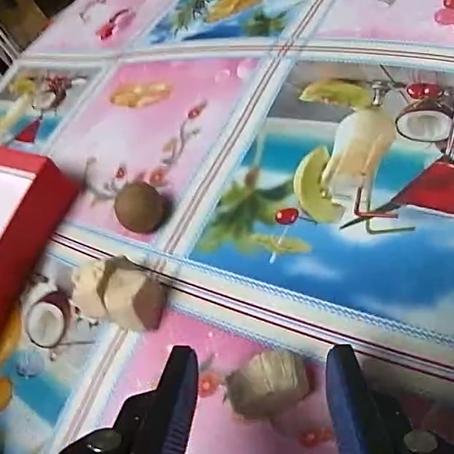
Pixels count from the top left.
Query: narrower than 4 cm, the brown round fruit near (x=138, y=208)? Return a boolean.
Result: true
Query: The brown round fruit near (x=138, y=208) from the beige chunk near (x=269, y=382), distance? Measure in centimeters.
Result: about 9.7 cm
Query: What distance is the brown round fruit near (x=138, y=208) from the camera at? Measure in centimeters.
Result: about 18.8 cm
